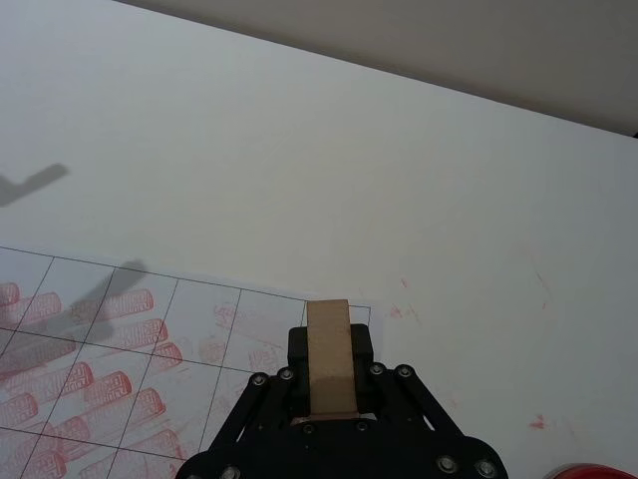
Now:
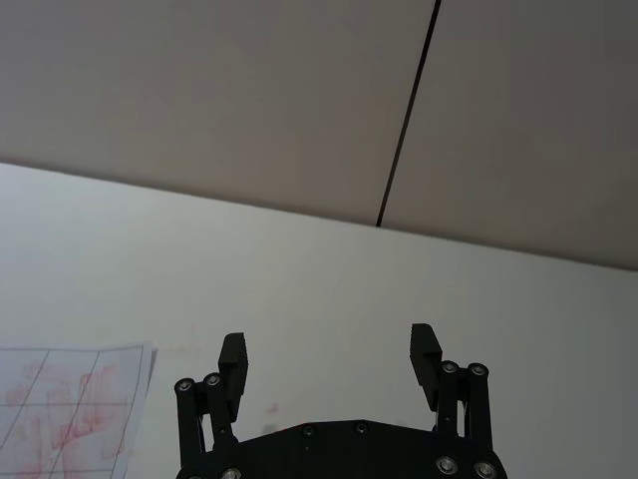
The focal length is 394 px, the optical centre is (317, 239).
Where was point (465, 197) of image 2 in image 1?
out of view
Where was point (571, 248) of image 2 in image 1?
out of view
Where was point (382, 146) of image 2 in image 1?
out of view
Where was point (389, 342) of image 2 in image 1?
out of view
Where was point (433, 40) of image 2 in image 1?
out of view
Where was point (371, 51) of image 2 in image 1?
out of view
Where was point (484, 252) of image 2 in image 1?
out of view
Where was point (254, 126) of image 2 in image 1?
out of view
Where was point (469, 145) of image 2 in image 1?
out of view
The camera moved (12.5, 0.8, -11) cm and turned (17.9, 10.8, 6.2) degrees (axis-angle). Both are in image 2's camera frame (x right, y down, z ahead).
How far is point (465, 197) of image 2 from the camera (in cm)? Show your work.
Match in image 1: out of view, so can't triangulate
Estimated depth: about 37.5 cm
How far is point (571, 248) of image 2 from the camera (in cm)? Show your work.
Match in image 1: out of view, so can't triangulate
Estimated depth: about 39.6 cm
